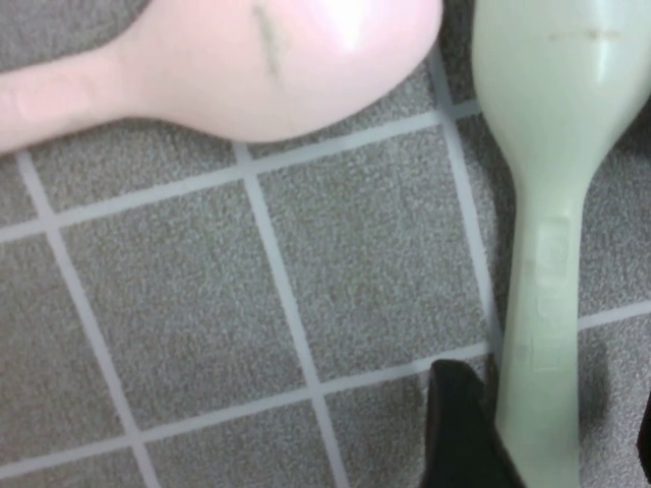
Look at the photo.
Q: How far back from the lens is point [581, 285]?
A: 12.4 centimeters
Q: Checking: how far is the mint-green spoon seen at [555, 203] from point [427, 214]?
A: 2.3 centimeters
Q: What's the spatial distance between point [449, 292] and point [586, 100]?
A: 4.4 centimeters
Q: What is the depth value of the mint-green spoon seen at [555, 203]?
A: 11.0 centimeters
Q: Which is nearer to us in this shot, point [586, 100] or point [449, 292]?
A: point [586, 100]
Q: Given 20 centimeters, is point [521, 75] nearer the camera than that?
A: yep
